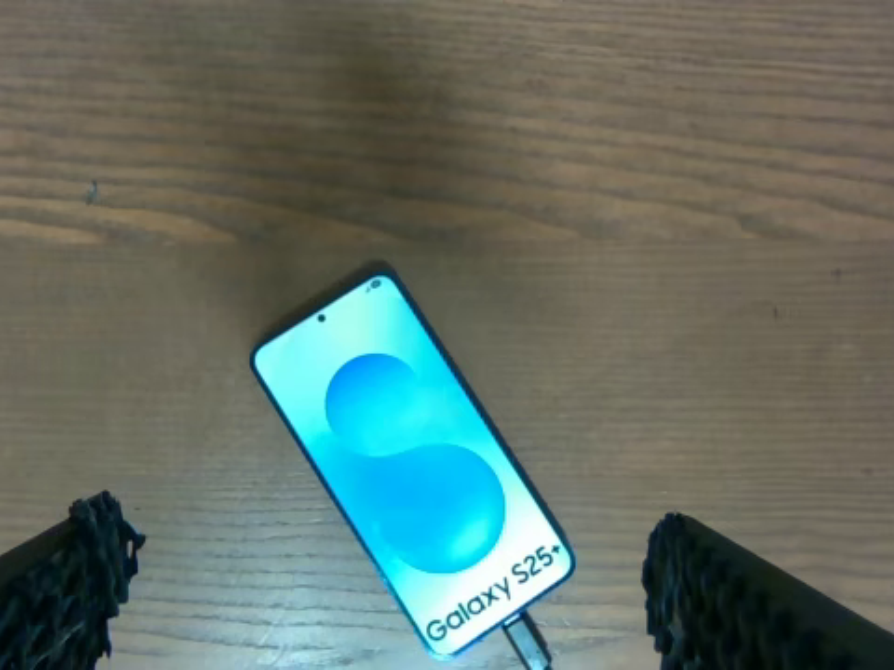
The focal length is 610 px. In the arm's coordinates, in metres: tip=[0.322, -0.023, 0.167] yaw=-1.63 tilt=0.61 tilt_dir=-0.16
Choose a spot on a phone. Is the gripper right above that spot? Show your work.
Phone: at (440, 503)
Going straight down, the gripper lands at: (359, 471)
Error right in the image ≈ 0.034 m
Error up in the image ≈ -0.014 m
Image right, in the arm's axes = (cos(yaw), sin(yaw)) = (cos(-1.63), sin(-1.63)) = (-0.059, -0.998)
Image up, in the arm's axes = (-sin(yaw), cos(yaw)) = (0.998, -0.059)
Move = error right × image right + error up × image up = 0.034 × (-0.059, -0.998) + (-0.014) × (0.998, -0.059) = (-0.016, -0.033) m
Target = tip + move = (0.322, -0.023) + (-0.016, -0.033) = (0.306, -0.056) m
Distance to move = √((-0.016)² + (-0.033)²) = 0.037 m
Lined up (within 0.02 m)? 0.037 ≥ 0.02, so no
